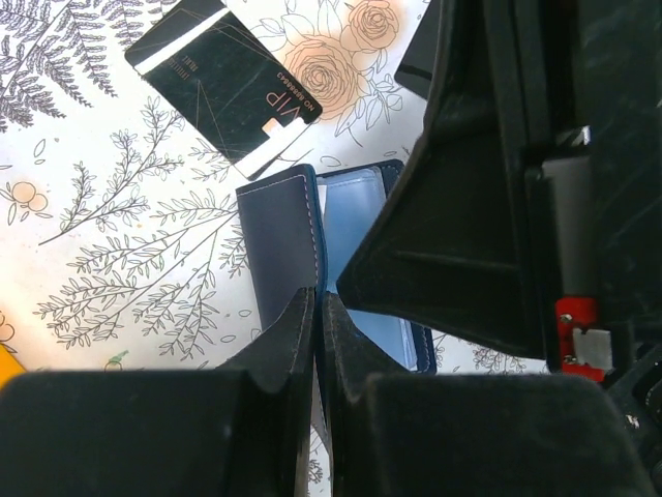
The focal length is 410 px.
(1) Estimate, in the real 3D scene, the distance from pixel (191, 143) to pixel (117, 295). In centimetres, please.
Solution: about 8.3 cm
(2) distance from camera to pixel (416, 258), in centimetres?
Solution: about 12.9 cm
(3) From where this photo was taken, how far away is pixel (117, 295), in centimetres?
Solution: about 19.7 cm
